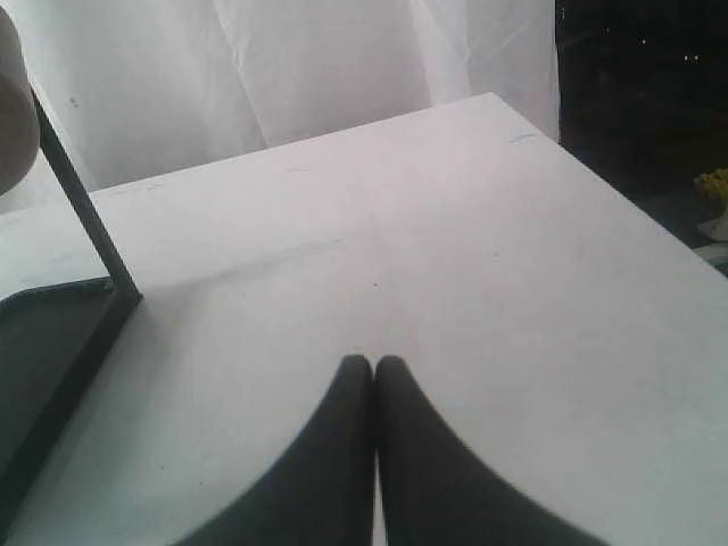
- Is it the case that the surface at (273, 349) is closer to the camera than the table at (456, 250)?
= yes
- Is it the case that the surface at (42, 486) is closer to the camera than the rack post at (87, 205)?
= yes
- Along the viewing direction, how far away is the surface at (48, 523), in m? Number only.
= 0.320
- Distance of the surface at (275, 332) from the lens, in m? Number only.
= 0.429
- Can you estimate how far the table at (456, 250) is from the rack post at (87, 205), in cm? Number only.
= 29.5
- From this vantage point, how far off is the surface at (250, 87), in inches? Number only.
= 30.0
